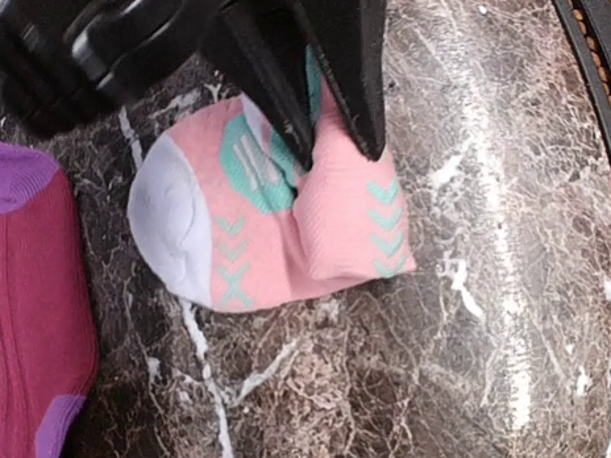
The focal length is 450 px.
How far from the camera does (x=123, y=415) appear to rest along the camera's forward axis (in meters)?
0.18

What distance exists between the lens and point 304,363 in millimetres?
179

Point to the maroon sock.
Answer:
(24,345)

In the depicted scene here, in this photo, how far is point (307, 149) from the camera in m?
0.17

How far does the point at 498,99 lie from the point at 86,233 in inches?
8.04

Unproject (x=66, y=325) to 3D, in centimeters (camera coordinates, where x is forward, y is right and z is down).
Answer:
(18.9, -11.2, 4.6)

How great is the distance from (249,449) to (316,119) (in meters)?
0.14

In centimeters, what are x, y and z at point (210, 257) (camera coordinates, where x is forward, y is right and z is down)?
(17.5, -3.8, 1.1)

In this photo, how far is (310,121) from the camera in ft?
0.56

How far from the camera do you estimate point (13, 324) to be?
0.19 metres

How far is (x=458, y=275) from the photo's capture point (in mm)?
177

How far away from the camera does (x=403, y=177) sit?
0.19 m

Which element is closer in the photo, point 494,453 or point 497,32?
point 494,453

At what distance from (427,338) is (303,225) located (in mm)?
67

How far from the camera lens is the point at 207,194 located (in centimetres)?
17.9

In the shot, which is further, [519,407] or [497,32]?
[497,32]

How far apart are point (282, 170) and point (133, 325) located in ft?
0.32
